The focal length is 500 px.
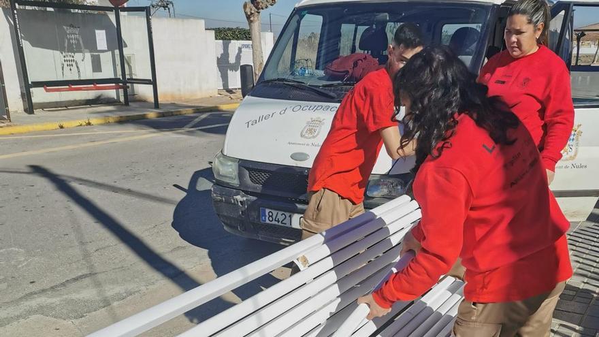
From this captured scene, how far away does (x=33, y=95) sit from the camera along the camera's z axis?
13.4 m

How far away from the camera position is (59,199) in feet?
20.3

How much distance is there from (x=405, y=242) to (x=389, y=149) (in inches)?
26.6

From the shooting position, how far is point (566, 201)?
4.13 m

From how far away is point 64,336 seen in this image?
3.33m

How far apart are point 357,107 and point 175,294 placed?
2114 mm

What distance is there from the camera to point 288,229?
3773 millimetres

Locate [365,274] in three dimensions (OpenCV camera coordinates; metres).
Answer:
(0.33, 0.54, 2.54)

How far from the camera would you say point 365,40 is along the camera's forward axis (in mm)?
4504

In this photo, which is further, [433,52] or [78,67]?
[78,67]

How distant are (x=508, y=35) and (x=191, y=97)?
50.2 ft

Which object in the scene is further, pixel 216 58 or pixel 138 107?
pixel 216 58

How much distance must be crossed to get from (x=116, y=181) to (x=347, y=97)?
495 cm

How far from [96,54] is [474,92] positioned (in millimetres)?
14792

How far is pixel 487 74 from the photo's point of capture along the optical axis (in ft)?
11.0

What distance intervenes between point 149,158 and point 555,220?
24.1 feet

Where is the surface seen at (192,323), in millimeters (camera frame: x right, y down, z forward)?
(-734, 1070, 3463)

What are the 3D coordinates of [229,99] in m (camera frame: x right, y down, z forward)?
(-2.40, -2.37, 17.30)

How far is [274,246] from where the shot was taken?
15.7ft

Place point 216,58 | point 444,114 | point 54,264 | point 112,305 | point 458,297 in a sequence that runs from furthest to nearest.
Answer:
point 216,58 → point 54,264 → point 112,305 → point 458,297 → point 444,114

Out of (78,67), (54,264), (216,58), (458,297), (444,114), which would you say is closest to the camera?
(444,114)

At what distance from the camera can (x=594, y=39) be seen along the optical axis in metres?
7.69

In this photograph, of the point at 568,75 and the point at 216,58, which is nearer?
the point at 568,75
